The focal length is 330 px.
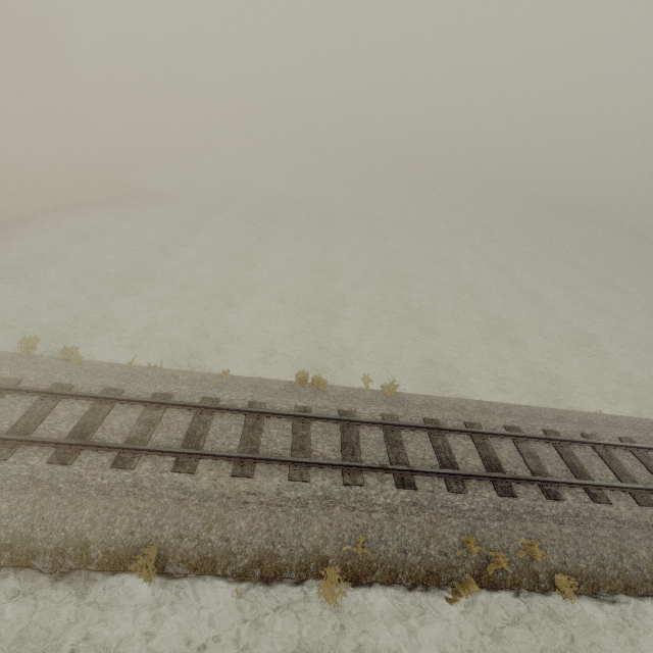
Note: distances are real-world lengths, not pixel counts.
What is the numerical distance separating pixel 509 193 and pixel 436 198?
3192cm

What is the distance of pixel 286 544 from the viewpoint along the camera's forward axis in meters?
7.26

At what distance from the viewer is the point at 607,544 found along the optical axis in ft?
27.1

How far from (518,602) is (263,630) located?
5884 millimetres

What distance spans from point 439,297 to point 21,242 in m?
25.3

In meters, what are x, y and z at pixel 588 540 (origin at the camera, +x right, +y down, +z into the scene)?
(6.64, 5.42, 8.28)

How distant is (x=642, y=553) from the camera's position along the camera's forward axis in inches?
324

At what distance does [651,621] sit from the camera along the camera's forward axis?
7926 millimetres

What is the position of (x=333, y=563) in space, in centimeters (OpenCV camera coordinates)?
(15, 522, 718)

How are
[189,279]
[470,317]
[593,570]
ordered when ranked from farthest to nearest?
[470,317] > [189,279] > [593,570]

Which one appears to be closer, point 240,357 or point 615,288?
point 240,357

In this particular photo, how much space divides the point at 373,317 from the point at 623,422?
37.1 feet

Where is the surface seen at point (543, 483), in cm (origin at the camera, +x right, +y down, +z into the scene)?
(613, 443, 923)

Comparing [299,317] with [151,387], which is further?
[299,317]

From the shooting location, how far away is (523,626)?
24.5 ft

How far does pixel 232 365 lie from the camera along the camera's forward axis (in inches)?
525

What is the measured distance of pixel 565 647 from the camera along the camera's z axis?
24.0 feet

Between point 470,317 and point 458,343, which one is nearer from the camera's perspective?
point 458,343

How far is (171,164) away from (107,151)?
7.30m

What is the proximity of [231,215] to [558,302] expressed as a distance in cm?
2734

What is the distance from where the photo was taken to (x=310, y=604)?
280 inches

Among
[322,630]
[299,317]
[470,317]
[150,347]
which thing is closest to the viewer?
[322,630]
